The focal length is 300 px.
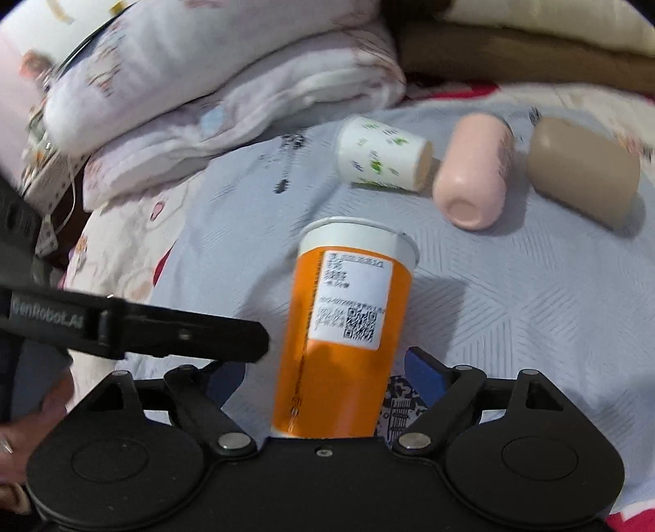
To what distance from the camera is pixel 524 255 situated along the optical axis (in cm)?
20.8

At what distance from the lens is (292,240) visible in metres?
0.291

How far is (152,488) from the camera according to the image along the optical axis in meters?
0.039

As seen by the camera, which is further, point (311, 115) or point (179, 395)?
point (311, 115)

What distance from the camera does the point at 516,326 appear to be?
18.6 cm

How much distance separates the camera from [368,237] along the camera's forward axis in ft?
0.434

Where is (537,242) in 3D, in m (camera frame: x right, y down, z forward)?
(0.178, -0.035, 0.208)

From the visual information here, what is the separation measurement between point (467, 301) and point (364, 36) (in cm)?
37.9

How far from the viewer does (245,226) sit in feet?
1.107

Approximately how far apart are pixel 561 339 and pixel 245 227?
32.7 cm

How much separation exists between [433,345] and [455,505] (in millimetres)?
173

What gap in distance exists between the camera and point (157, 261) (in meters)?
0.406

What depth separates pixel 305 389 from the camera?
0.415 ft

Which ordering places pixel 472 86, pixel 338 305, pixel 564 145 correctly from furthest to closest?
pixel 472 86 → pixel 564 145 → pixel 338 305

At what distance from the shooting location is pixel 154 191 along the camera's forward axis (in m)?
0.502

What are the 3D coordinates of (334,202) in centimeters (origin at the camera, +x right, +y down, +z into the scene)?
(1.1, -8.4, 30.4)

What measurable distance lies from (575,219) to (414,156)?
0.531 feet

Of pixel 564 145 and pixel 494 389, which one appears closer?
pixel 494 389

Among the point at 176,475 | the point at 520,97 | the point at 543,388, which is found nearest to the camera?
the point at 176,475

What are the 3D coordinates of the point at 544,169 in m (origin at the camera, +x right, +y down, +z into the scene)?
(0.186, -0.098, 0.194)

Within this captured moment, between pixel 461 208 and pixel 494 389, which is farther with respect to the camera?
pixel 461 208

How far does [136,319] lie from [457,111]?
0.402m

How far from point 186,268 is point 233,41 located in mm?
297
